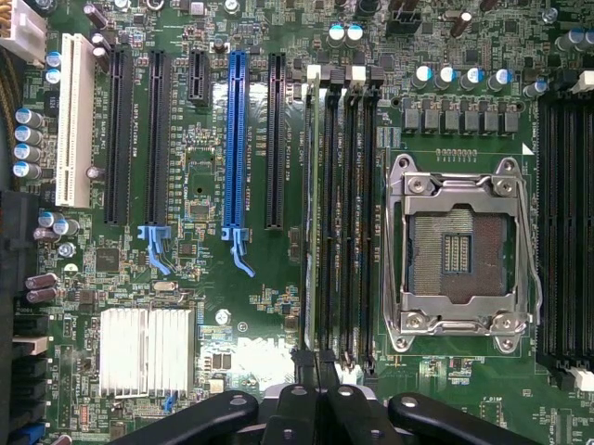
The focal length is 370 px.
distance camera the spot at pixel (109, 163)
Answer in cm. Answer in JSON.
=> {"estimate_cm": 18.9}
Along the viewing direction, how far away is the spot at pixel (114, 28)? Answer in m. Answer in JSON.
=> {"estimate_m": 0.197}
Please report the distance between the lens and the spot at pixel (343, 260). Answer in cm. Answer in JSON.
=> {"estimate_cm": 19.2}
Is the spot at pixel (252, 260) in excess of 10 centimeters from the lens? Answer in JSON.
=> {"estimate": true}
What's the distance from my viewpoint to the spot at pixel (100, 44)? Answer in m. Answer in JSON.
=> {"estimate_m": 0.186}
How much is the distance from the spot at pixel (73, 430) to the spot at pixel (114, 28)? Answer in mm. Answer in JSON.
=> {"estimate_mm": 217}
